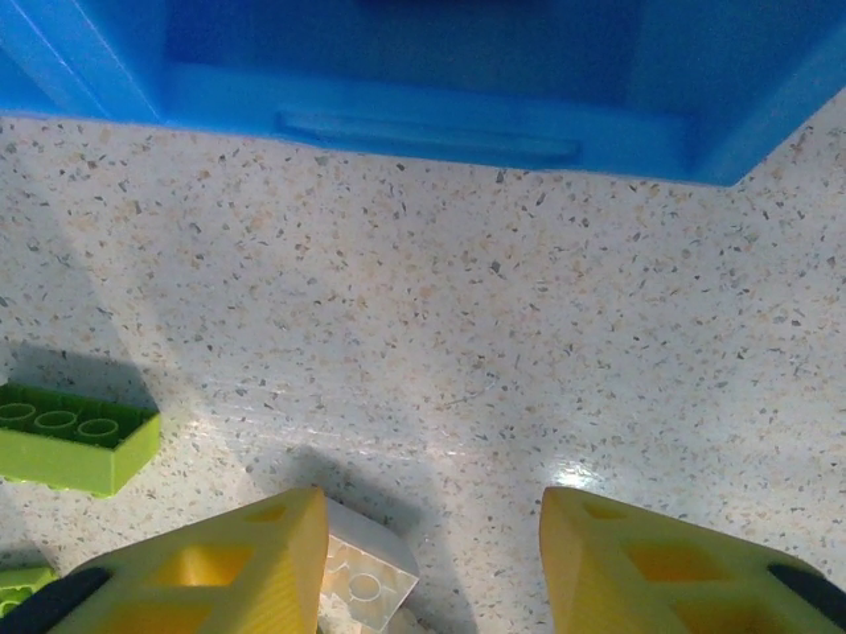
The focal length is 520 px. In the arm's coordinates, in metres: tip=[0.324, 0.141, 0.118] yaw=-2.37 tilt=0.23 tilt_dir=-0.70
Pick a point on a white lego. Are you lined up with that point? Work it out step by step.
White lego: pixel (360, 581)
Spot straight below the gripper: (437, 350)
Offset right in the image ≈ -0.031 m
Offset up in the image ≈ -0.090 m
Image right, in the arm's axes = (cos(yaw), sin(yaw)) = (cos(-2.37), sin(-2.37)) = (-0.717, -0.697)
Image up, in the arm's axes = (-sin(yaw), cos(yaw)) = (0.697, -0.717)
Move = offset right × image right + offset up × image up = -0.031 × (-0.717, -0.697) + (-0.090) × (0.697, -0.717) = (-0.041, 0.086) m
New position = tip + move = (0.324, 0.141) + (-0.041, 0.086) = (0.283, 0.227) m
Length of the move = √((-0.041)² + 0.086²) = 0.095 m
Lined up (within 0.02 m)? 0.095 ≥ 0.02, so no
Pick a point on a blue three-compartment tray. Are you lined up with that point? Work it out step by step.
Blue three-compartment tray: pixel (423, 132)
Spot straight below the gripper: (437, 350)
Offset right in the image ≈ -0.003 m
Offset up in the image ≈ 0.071 m
Image right, in the arm's axes = (cos(yaw), sin(yaw)) = (cos(-2.37), sin(-2.37)) = (-0.717, -0.697)
Image up, in the arm's axes = (-sin(yaw), cos(yaw)) = (0.697, -0.717)
Move = offset right × image right + offset up × image up = -0.003 × (-0.717, -0.697) + 0.071 × (0.697, -0.717) = (0.052, -0.049) m
New position = tip + move = (0.324, 0.141) + (0.052, -0.049) = (0.376, 0.092) m
Length of the move = √(0.052² + (-0.049)²) = 0.071 m
Lined up (within 0.02 m)? 0.071 ≥ 0.02, so no
